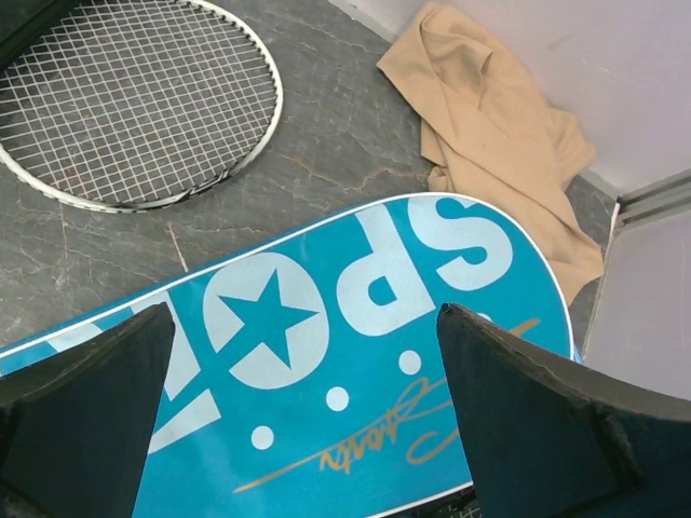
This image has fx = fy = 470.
Query: Exercise: find the lateral displacement from the fingertips to the beige cloth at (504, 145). In cm, please. Digits only. Use signs: + is right.
Result: 18.8
Query: Exercise: find the lateral displacement from the fingertips to the white-framed racket. In cm, please. Digits only. Positive means right.
Result: -15.0
Query: gap between jaw tips and the blue cover at (307, 431), in cm? Digits only.
Result: 21.7
